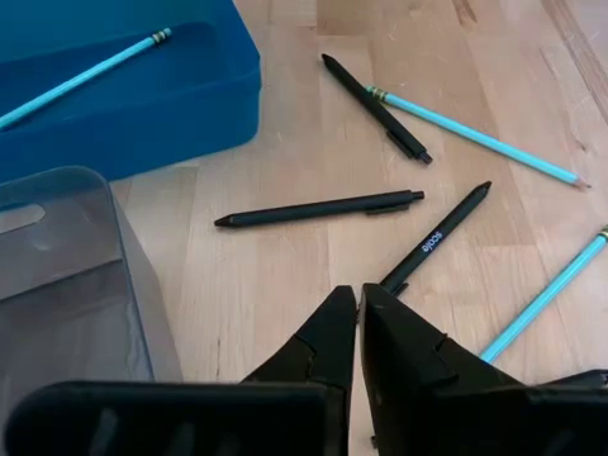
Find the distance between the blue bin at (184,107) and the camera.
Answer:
Depth: 10.6 inches.
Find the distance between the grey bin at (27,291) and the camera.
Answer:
Depth: 10.2 inches.
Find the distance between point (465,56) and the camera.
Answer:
Depth: 14.7 inches.
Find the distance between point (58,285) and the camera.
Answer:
Depth: 10.2 inches.
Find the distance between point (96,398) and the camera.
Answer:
Depth: 1.4 inches.
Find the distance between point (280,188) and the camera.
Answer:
Depth: 11.7 inches.
